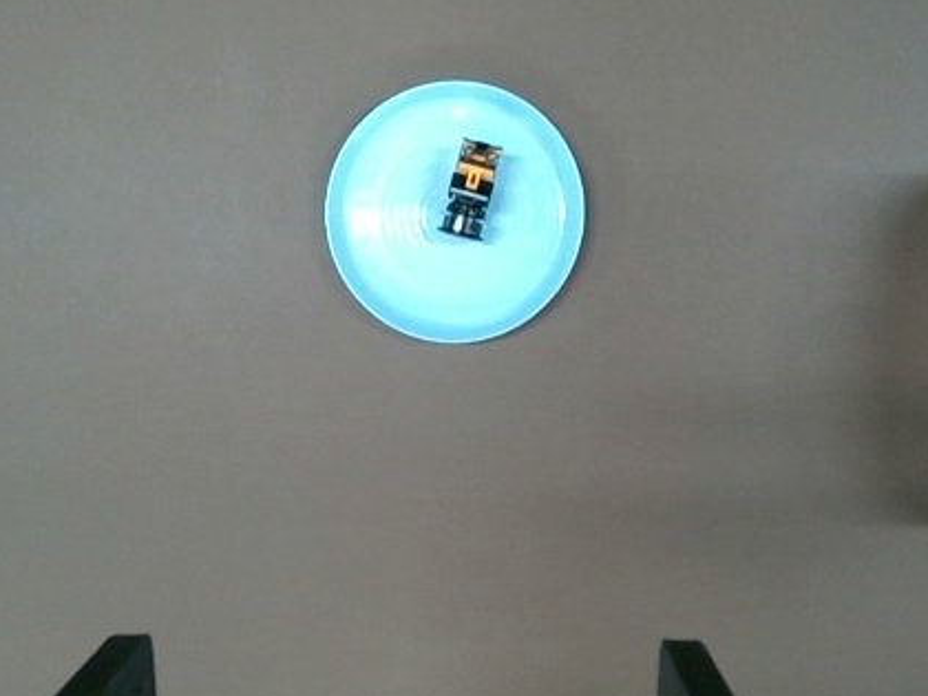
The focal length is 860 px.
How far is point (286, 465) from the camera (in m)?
0.650
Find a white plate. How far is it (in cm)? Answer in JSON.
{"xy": [440, 288], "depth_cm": 62.4}
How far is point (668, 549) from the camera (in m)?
0.641
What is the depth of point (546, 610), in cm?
64.9
